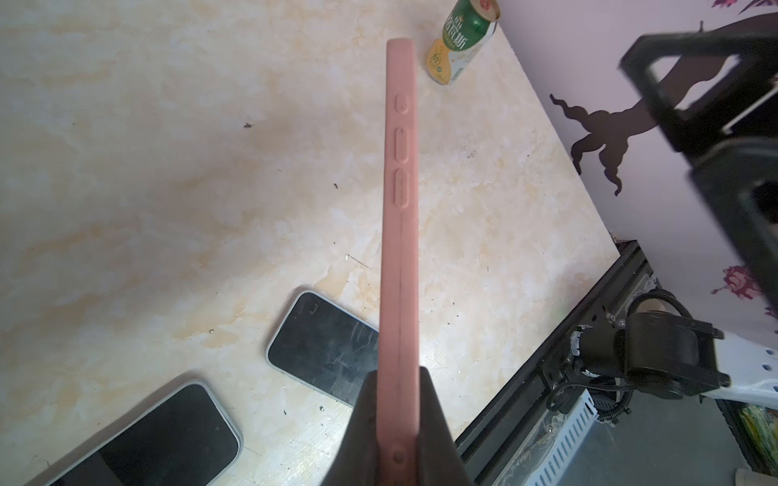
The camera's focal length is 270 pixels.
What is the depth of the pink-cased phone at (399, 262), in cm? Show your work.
Physical size ≈ 1.0 cm
Opposite edges: (381, 262), (418, 262)
Size in the image = 418 - 381 = 37 px
Depth = focal length * physical size / size in the image = 270 * 1.0 / 37 = 7.3 cm
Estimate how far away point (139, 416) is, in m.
0.208
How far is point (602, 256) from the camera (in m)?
0.532
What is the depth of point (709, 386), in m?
0.287
